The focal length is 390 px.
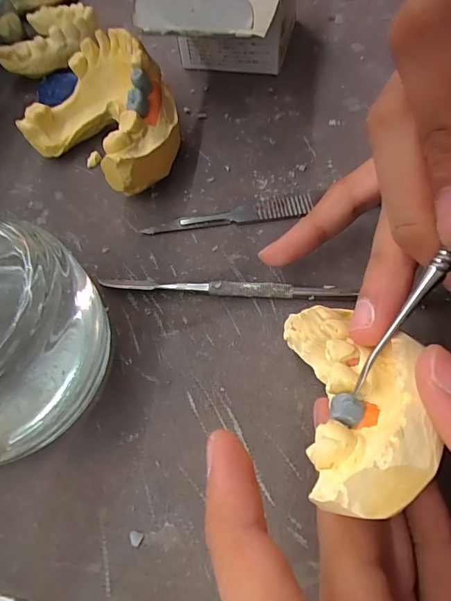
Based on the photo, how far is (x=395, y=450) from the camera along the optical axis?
0.080 meters

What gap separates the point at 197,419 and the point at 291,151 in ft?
0.417

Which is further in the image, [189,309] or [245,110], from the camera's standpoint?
[245,110]

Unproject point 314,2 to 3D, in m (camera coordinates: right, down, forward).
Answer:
(0.055, -0.182, 0.242)

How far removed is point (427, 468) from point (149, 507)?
79 mm

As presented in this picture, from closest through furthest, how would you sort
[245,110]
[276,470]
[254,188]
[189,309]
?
[276,470] → [189,309] → [254,188] → [245,110]

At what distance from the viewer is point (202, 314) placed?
0.148 metres

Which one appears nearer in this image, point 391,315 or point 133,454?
point 391,315

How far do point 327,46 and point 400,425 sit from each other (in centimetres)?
21.7

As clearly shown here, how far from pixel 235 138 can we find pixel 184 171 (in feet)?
0.101

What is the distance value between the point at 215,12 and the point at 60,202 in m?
0.100

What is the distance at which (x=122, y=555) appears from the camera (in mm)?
110

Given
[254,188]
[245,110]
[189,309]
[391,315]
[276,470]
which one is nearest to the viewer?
[391,315]

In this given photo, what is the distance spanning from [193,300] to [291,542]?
8.4 cm

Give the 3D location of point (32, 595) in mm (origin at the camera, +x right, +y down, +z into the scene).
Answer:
(-51, 78, 105)

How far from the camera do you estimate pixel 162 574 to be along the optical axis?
4.20 inches

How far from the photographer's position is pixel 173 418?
130mm

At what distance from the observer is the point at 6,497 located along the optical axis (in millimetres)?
120

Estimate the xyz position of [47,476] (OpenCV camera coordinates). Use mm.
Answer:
(-55, 55, 123)

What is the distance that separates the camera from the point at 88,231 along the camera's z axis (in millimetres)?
171

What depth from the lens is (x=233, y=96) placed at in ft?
0.689

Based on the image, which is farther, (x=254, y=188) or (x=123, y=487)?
(x=254, y=188)

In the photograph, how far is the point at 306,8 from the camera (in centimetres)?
24.0
